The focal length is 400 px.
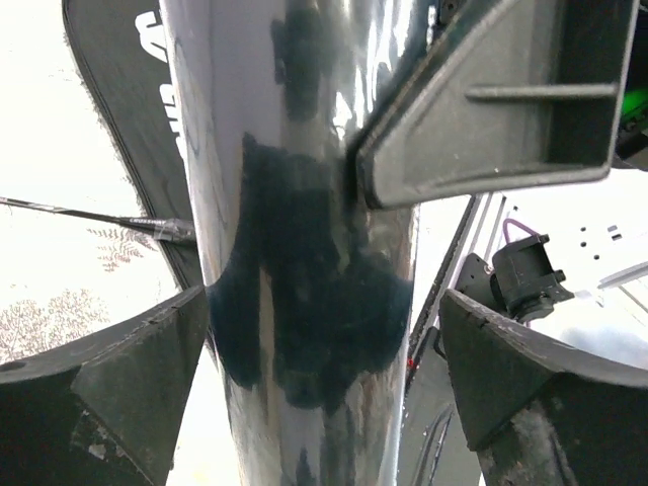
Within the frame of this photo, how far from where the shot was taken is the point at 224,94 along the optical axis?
0.086m

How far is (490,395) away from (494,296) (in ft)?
1.457

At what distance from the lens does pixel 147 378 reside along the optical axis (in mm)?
100

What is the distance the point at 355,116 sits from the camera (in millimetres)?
87

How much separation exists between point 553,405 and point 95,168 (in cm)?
45.5

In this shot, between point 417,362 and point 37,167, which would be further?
point 417,362

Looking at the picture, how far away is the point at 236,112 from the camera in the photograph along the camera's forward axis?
8.7 cm

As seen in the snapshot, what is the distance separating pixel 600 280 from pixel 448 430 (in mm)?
238

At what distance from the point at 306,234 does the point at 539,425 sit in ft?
0.208

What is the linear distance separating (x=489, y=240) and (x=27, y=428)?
2.295 feet

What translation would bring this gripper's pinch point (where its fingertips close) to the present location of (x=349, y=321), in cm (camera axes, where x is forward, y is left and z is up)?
(-4.4, -0.8, -0.1)

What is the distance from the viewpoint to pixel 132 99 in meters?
0.465

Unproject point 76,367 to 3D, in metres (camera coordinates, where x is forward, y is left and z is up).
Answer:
(0.074, 0.047, -0.023)

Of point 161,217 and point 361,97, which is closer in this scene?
point 361,97

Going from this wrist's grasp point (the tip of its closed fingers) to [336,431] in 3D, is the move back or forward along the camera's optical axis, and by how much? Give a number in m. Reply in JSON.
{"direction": "back", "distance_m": 0.032}

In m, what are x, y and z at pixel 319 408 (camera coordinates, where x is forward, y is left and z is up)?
(0.113, 0.002, -0.047)

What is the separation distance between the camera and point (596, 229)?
413 millimetres

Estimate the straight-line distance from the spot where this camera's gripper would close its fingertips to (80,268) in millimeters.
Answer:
304

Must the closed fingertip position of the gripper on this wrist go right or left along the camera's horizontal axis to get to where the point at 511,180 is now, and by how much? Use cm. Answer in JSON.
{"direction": "right", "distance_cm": 5.3}

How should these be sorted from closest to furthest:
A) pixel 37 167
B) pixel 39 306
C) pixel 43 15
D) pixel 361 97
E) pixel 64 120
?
pixel 361 97 < pixel 39 306 < pixel 37 167 < pixel 64 120 < pixel 43 15

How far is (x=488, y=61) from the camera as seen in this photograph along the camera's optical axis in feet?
0.323

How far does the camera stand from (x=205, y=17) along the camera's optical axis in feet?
0.265

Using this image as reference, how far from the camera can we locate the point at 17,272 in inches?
13.09

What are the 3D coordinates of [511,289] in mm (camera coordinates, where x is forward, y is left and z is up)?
(464, -220, -50)

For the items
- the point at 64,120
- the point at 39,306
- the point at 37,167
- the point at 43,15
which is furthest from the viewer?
the point at 43,15

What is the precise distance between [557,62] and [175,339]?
134 millimetres

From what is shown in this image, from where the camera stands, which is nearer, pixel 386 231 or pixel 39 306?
pixel 386 231
